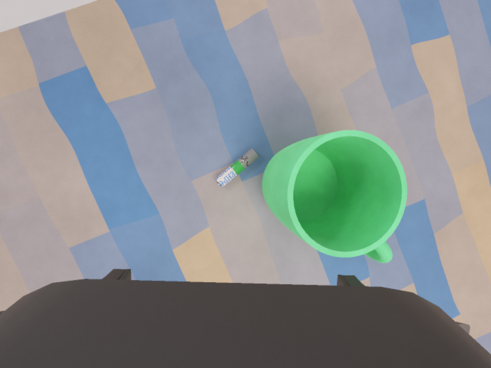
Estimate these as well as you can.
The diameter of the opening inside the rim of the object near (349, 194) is 3.1 inches.
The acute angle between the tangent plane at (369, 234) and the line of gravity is 0 deg.
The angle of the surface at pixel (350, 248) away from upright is 2 deg.
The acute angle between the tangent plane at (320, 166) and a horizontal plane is 0 deg.
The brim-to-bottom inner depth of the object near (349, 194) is 3.7 inches.
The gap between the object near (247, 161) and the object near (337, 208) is 0.4 inches.
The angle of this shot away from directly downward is 10 deg.
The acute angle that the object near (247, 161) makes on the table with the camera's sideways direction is 40 deg.
